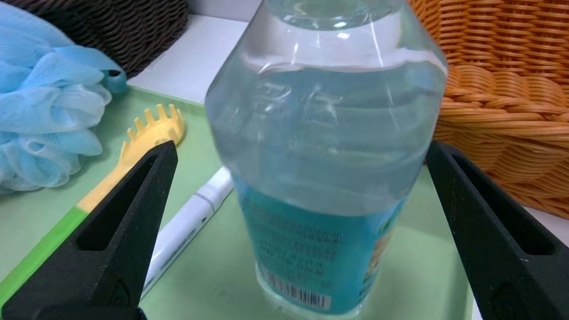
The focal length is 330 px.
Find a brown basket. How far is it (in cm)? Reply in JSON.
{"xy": [510, 27], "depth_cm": 26.7}
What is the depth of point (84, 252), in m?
0.076
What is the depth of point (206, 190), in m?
0.224
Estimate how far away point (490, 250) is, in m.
0.086
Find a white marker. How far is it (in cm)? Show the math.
Pixel: (176, 234)
Endpoints: (170, 221), (191, 239)
Apparent size = √((191 - 170)² + (239 - 221)²) = 28 px
Real size ≈ 1.8 cm
Depth = focal length × real size / apparent size = 330 × 1.8 / 28 = 21.2 cm
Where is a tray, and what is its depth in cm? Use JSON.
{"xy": [205, 301], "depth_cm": 18.8}
